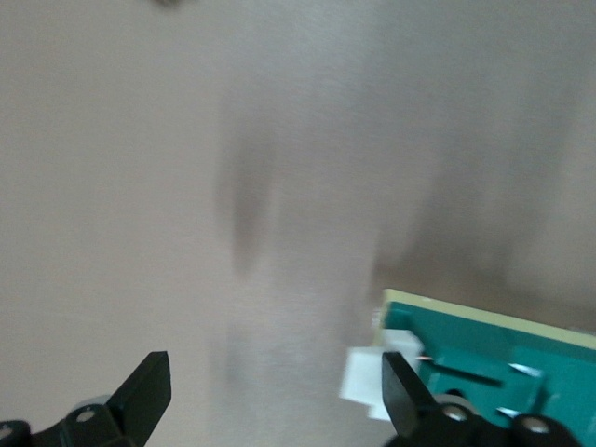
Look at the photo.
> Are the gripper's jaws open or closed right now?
The gripper is open, with a wide gap between its two black fingers.
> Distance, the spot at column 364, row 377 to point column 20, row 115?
The distance is about 231 mm.
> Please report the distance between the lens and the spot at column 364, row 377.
Around 156 mm.
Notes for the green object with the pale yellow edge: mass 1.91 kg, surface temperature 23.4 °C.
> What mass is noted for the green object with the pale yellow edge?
1.91 kg
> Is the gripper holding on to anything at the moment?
It doesn't appear to be holding anything between its fingers.
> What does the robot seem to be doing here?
possibly reaching toward a green object
